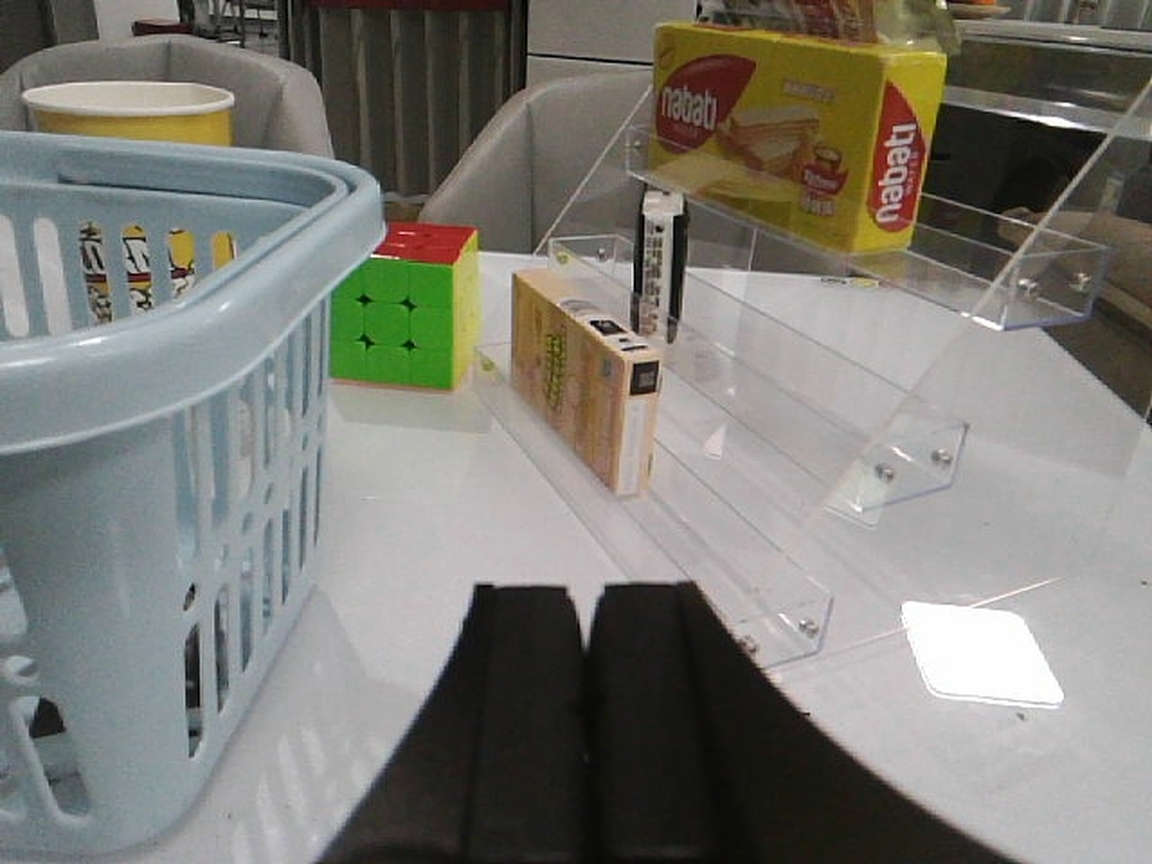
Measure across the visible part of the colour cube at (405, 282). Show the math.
Real span ≈ 11.4 cm
Opposite edges: (405, 224), (405, 384)
Span in the image = 384 - 224 = 160 px
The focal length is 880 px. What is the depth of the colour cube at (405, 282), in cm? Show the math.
Distance from the camera = focal length · real span / span in the image = 880 · 11.4 / 160 = 62.7 cm
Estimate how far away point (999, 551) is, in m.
0.471
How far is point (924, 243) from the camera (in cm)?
43.3
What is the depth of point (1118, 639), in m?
0.410
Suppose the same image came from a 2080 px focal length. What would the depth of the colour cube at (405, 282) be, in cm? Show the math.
Distance from the camera = focal length · real span / span in the image = 2080 · 11.4 / 160 = 148.2 cm
